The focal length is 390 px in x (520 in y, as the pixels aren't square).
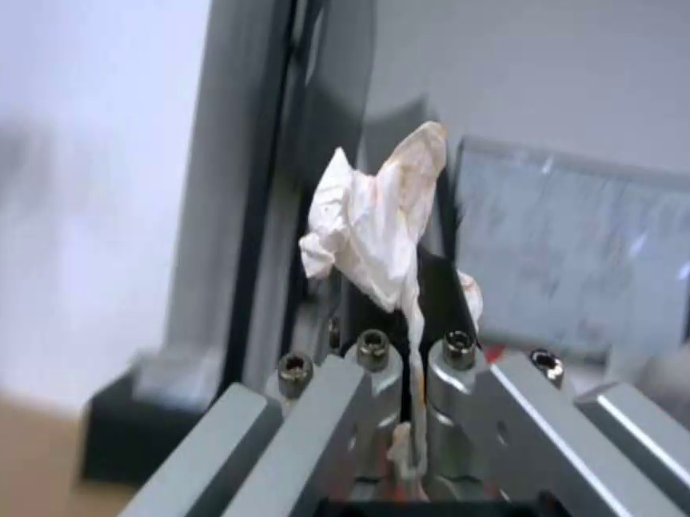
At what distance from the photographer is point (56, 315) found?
74.9 centimetres

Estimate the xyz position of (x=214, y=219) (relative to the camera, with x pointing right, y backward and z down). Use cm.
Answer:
(-26.2, -78.8, -6.0)

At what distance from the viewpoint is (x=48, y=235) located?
740 mm

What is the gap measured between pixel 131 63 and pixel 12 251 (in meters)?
0.362

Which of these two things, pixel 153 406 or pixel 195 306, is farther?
pixel 195 306

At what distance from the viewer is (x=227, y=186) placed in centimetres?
81.1

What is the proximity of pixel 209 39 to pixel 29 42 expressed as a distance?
350 mm

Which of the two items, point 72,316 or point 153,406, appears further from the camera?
point 72,316

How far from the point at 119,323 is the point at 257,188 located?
318 millimetres

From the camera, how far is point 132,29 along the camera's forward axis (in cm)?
69.0

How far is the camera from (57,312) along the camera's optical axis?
29.44 inches

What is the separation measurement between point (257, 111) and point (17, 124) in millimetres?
445

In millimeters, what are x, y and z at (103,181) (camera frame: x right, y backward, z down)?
(-443, -717, -106)

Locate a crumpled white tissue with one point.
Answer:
[380,216]

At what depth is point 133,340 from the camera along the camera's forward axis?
2.394ft

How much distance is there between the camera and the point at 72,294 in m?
0.741

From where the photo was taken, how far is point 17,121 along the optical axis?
2.413ft
